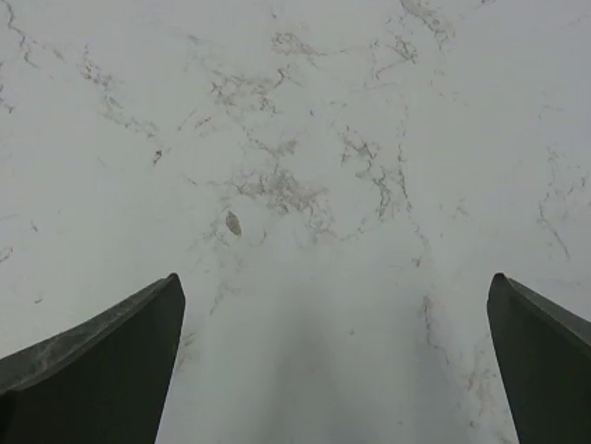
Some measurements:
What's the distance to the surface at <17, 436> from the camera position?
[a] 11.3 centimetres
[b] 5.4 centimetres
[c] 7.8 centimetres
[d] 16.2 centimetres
c

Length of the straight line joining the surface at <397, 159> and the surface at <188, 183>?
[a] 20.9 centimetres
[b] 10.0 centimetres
b

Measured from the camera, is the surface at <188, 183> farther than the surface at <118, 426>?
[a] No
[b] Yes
b

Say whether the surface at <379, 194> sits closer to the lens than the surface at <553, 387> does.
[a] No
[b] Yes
a

